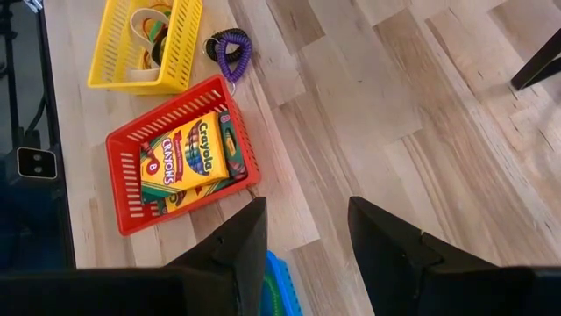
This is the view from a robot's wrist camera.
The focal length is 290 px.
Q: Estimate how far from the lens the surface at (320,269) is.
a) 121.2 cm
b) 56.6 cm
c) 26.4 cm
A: c
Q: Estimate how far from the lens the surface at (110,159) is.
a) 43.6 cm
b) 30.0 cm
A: b
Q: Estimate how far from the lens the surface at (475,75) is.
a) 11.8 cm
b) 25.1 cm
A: b
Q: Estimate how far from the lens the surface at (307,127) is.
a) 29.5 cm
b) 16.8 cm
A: a
